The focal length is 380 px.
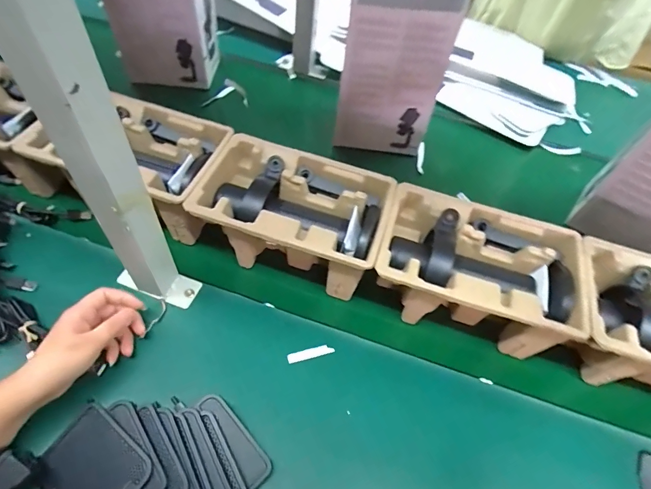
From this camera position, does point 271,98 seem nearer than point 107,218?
No

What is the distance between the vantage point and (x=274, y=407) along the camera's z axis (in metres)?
0.419

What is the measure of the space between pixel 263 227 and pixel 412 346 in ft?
0.865

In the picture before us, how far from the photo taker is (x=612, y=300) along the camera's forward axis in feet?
1.571

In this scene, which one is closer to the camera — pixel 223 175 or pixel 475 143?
pixel 223 175

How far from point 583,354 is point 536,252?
15.7 cm

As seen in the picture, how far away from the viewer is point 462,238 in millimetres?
462

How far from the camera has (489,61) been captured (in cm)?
78.6

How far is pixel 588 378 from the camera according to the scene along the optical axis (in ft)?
1.518

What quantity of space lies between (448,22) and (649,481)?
509 millimetres

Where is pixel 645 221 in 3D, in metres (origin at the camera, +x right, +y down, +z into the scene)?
(0.438, -0.031, 0.535)

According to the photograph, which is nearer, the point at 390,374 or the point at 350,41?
the point at 390,374

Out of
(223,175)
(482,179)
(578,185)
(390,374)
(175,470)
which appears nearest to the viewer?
(175,470)

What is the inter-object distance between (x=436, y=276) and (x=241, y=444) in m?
0.274

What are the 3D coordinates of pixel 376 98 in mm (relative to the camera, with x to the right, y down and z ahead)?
(77, -221, 586)

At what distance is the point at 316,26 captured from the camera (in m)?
0.715

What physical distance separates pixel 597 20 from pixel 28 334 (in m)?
1.136

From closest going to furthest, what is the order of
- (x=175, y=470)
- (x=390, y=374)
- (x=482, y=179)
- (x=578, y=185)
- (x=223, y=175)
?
(x=175, y=470) → (x=390, y=374) → (x=223, y=175) → (x=578, y=185) → (x=482, y=179)

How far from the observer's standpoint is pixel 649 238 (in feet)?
1.793

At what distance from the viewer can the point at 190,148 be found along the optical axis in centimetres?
49.7

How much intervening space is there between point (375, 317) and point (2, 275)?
474mm

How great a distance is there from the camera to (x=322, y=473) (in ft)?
1.315

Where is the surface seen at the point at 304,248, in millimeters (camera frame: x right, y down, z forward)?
(-23, 5, 417)
